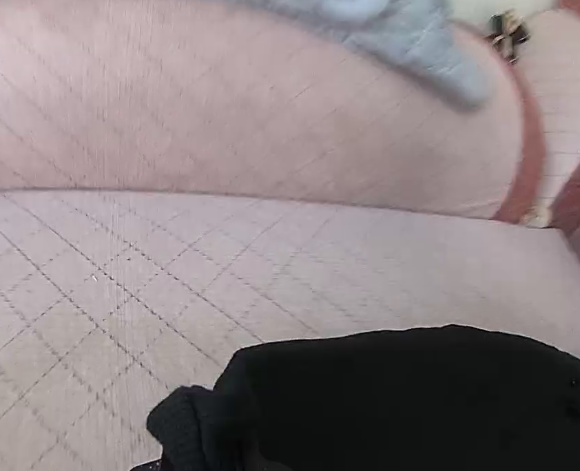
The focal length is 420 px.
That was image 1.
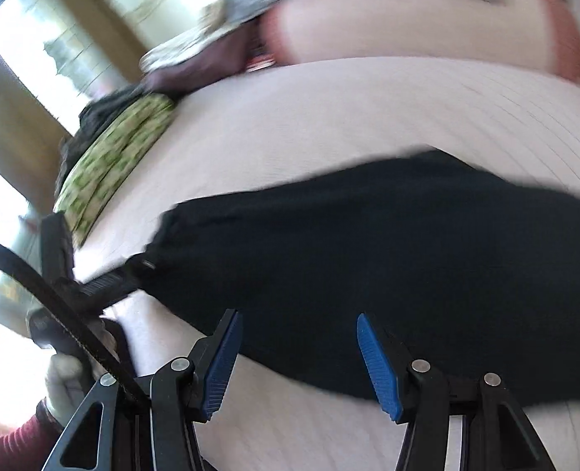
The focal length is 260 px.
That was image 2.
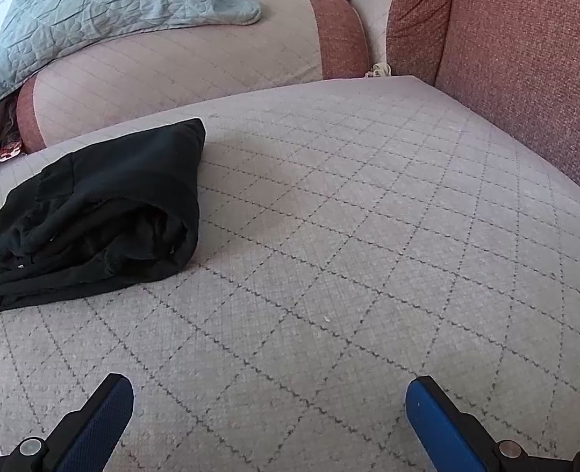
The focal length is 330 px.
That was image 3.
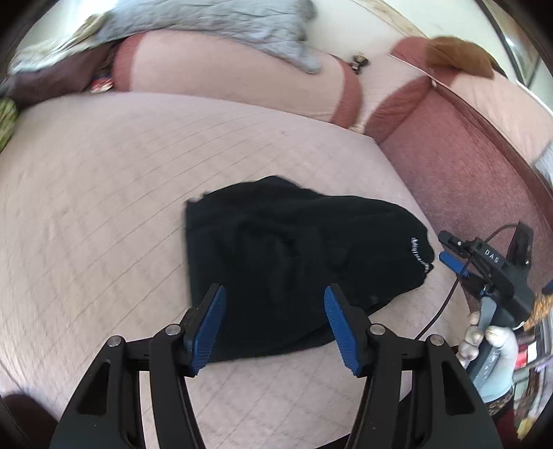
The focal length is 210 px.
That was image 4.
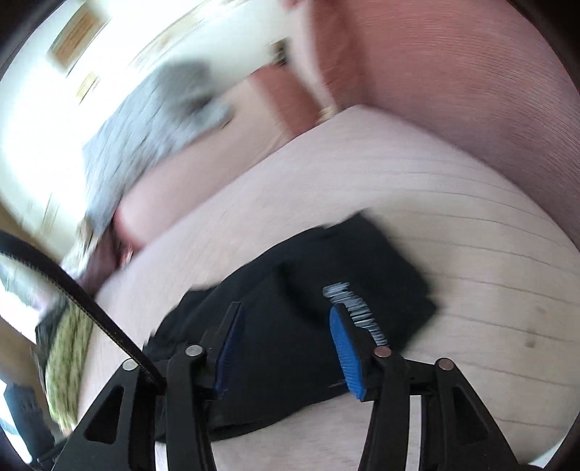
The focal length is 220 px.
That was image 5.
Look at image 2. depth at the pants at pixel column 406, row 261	8.0 inches
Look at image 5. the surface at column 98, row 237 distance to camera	25.3 inches
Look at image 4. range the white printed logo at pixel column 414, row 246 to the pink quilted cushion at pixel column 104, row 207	17.3 inches
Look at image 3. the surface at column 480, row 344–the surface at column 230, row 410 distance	4.7 inches
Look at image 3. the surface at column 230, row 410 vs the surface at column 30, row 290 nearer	The surface at column 230, row 410
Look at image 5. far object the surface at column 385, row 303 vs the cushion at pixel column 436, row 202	The cushion at pixel column 436, row 202
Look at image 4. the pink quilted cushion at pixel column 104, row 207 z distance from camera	7.8 inches
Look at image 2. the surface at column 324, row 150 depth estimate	12.9 inches
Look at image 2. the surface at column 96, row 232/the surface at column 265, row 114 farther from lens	The surface at column 96, row 232
